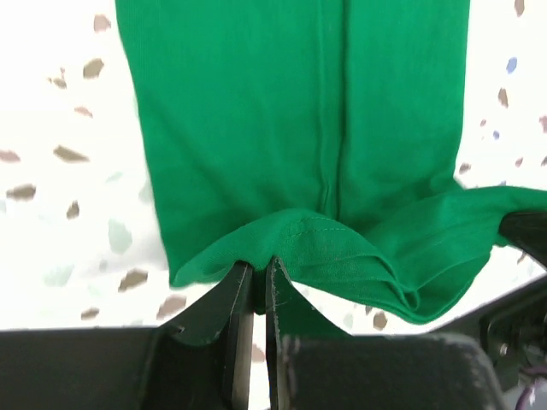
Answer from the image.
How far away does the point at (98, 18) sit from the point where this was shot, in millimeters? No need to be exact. Its depth is about 169 millimeters.
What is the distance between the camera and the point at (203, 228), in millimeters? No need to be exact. Depth: 212 millimeters.
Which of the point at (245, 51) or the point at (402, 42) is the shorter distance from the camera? Should be the point at (245, 51).
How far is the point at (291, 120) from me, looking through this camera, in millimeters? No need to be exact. Maybe 216 millimeters.
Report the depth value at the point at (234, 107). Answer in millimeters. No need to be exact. 202 millimeters from the camera.
